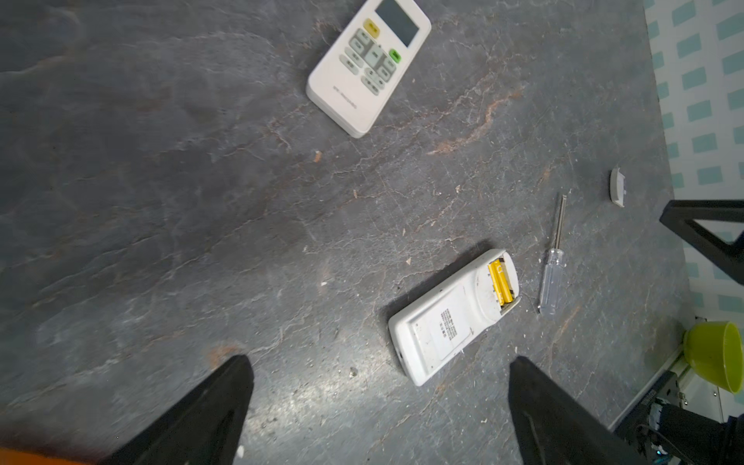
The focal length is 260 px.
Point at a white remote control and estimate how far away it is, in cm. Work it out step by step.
Pixel: (355, 78)
Edges: (339, 36), (399, 80)
Apparent size = √((399 - 339)² + (80 - 36)²) = 74 px
Real size ≈ 5.5 cm
Distance from the camera = focal length × real size / apparent size = 260 × 5.5 / 74 = 19.3 cm
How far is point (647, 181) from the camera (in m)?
0.470
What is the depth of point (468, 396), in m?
0.248
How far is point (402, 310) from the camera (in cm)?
21.6
